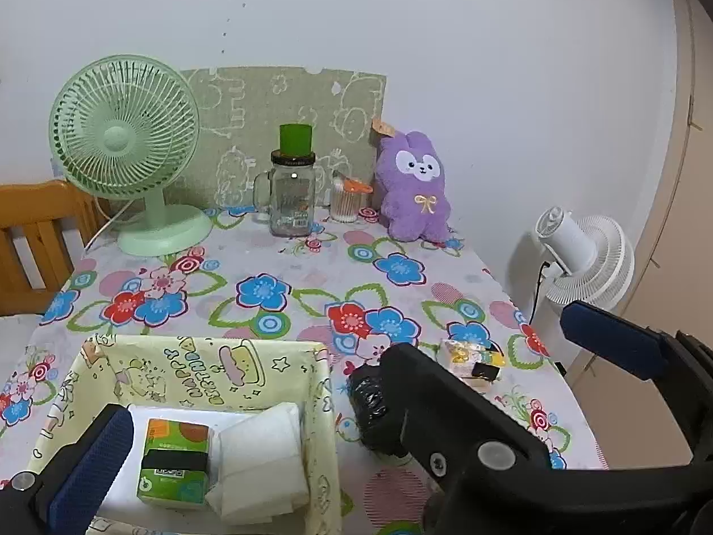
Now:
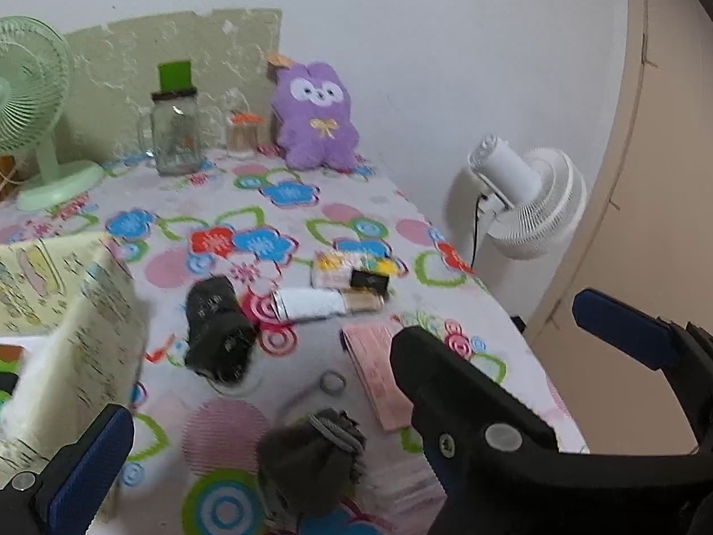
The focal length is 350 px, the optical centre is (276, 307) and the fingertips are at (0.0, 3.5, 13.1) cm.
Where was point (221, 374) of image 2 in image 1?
[390, 450]
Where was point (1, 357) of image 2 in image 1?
[187, 436]
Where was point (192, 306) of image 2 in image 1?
[355, 389]
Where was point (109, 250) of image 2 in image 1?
[327, 360]
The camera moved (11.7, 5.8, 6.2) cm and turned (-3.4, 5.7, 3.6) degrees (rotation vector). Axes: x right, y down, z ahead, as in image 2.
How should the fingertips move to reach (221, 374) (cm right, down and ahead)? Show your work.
Same point in image 1: (390, 450)
Lens distortion: too large to triangulate
Estimated depth ~ 21.8 cm
Right of the camera = (x - centre x) * depth / focal length = (221 - 276) * 21.8 / 350 = -3.4 cm
Down from the camera = (y - centre y) * depth / focal length = (374 - 307) * 21.8 / 350 = 4.2 cm
From the fingertips = (right, down, depth) - fingertips = (-3.4, 4.2, 21.8) - (0.0, 3.5, 13.1) = (-3.4, 0.7, 8.7) cm
Would the fingertips close on that exact spot? no
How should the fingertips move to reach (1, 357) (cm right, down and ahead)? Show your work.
Same point in image 1: (187, 436)
Lens distortion: too large to triangulate
Estimated depth ~ 20.6 cm
Right of the camera ~ -21.1 cm
Down from the camera ~ 3.8 cm
From the fingertips = (right, down, depth) - fingertips = (-21.1, 3.8, 20.6) - (0.0, 3.5, 13.1) = (-21.1, 0.3, 7.5) cm
Would the fingertips close on that exact spot? no
